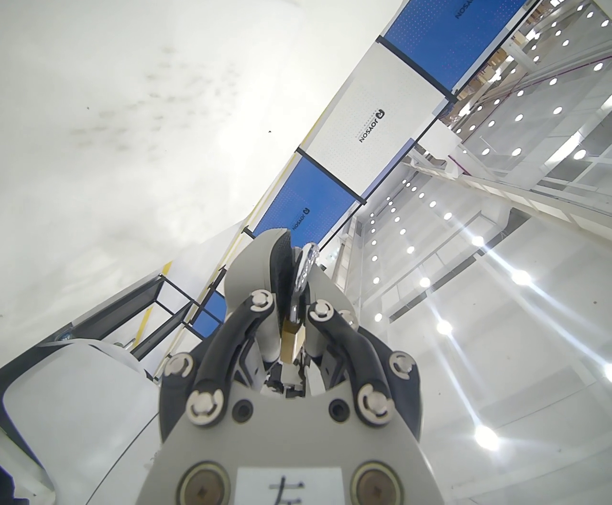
Query: Could you estimate how far the surface at <469, 132> is from the camera? Round it. Tell me briefly.
Result: 10.2 meters or so.
Query: Could you estimate how far the surface at <475, 290> is from the camera? Round it. Tell me briefly.
Result: 7.7 meters or so.
Query: Could you estimate how far the surface at <461, 365> is from the camera? Round it. Tell me briefly.
Result: 7.1 meters or so.
Query: Could you estimate how far the surface at <401, 185> is from the camera? Round it. Tell me briefly.
Result: 11.9 meters or so.
Query: Could you estimate how far the surface at <83, 48> is from the camera? Round it. Tell me briefly.
Result: 0.1 meters or so.
Query: Could you estimate how far the surface at <447, 166> is from the camera? Round it. Tell me briefly.
Result: 9.7 meters or so.
Query: Can you estimate how far the surface at <461, 365> is from the surface at <451, 382>? Round it. Tell me briefly.
Result: About 0.7 meters, straight-line.
